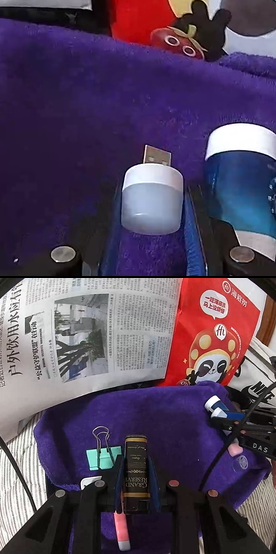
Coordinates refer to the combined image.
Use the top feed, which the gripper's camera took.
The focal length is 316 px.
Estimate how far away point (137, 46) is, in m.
0.164
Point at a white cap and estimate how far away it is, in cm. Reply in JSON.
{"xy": [244, 139], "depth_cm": 13.1}
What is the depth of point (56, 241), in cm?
13.9
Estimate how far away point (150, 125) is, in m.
0.171
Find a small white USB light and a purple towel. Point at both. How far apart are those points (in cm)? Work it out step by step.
Small white USB light: pixel (151, 199), depth ≈ 10.8 cm
Purple towel: pixel (44, 114), depth ≈ 17.9 cm
Offset across the image ≈ 7.0 cm
Depth offset = 17.9 − 10.8 = 7.1 cm
Straight-line distance = √(offset across the image² + depth offset²) = √(7.0² + 7.1²) = 10.0 cm
